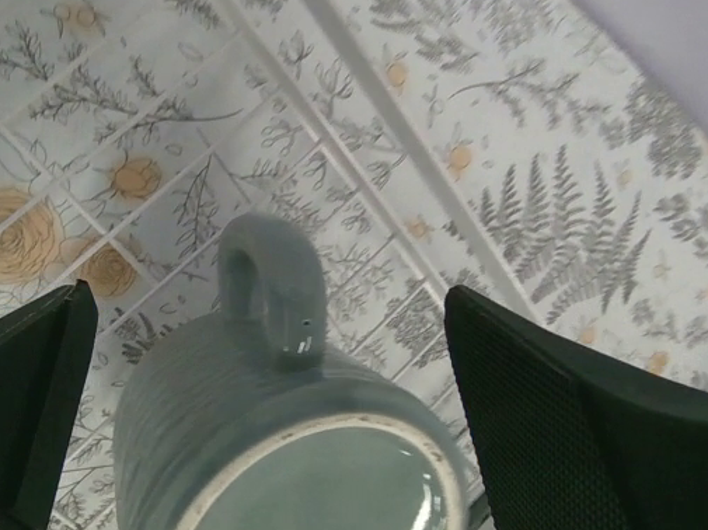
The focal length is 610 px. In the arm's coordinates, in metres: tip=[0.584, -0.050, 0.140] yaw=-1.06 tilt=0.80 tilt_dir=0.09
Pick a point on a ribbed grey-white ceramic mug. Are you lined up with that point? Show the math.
Ribbed grey-white ceramic mug: pixel (282, 450)
Where the gripper would land if lowered straight down: (159, 216)
Gap right in the picture ≈ 0.002 m
Gap up in the picture ≈ -0.039 m
Picture right, in the arm's axes = (cos(yaw), sin(yaw)) = (cos(-1.06), sin(-1.06)) = (0.489, -0.872)
Picture up, in the arm's axes = (-sin(yaw), cos(yaw)) = (0.872, 0.489)
Move = gap right · picture right + gap up · picture up = 0.002 · (0.489, -0.872) + (-0.039) · (0.872, 0.489) = (-0.033, -0.021) m
New position = tip + move = (0.584, -0.050) + (-0.033, -0.021) = (0.551, -0.071) m
Length of the move = √((-0.033)² + (-0.021)²) = 0.039 m
Lined up (within 0.02 m)? 0.039 ≥ 0.02, so no
